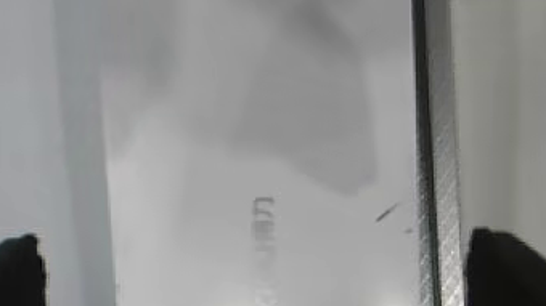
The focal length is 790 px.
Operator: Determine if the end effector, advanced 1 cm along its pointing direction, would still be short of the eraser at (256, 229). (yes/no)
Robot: Yes
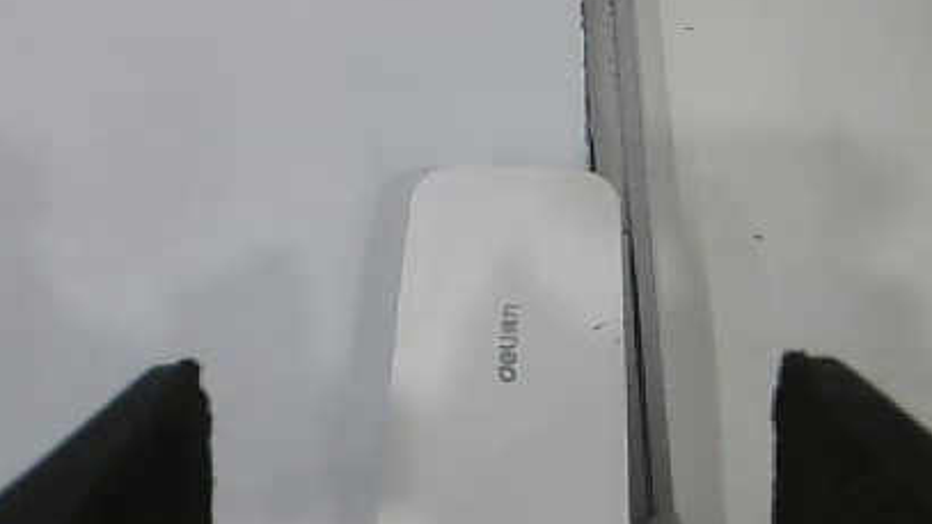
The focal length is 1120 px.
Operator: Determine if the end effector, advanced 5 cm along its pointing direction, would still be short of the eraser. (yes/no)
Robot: Yes
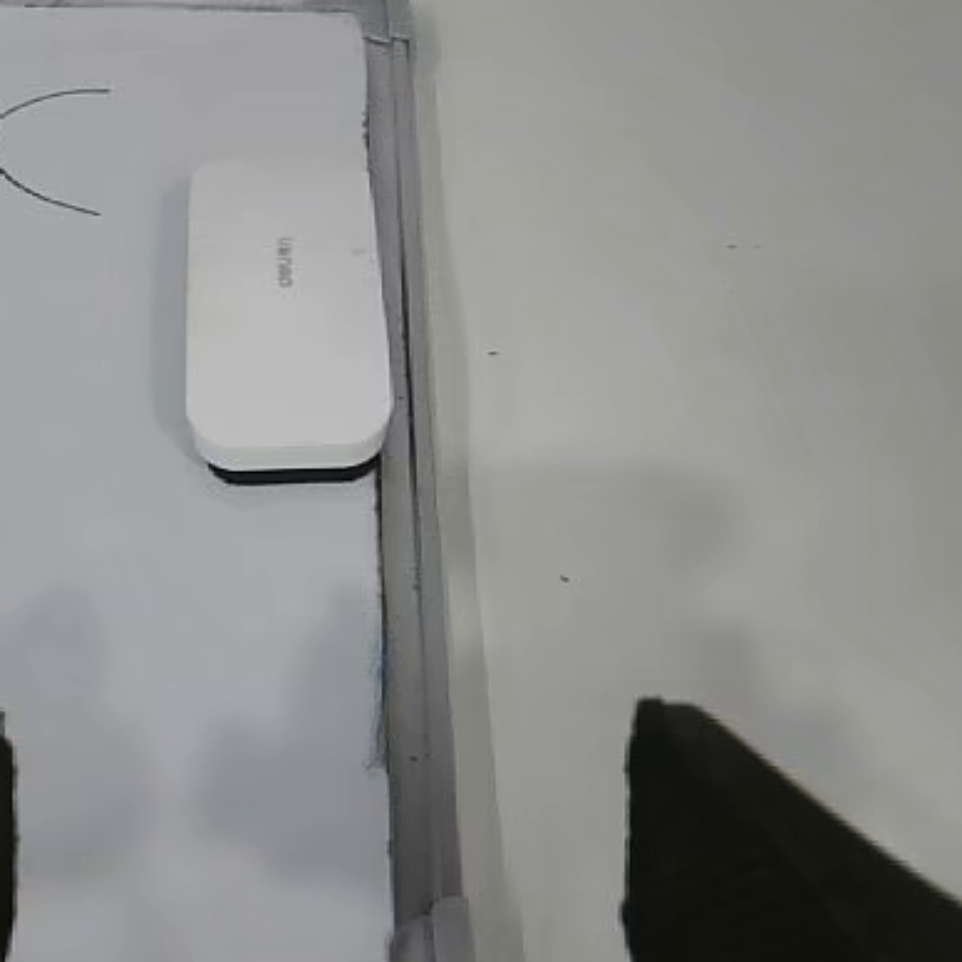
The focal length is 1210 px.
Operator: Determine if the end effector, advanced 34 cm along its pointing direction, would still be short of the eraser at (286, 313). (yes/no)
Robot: No
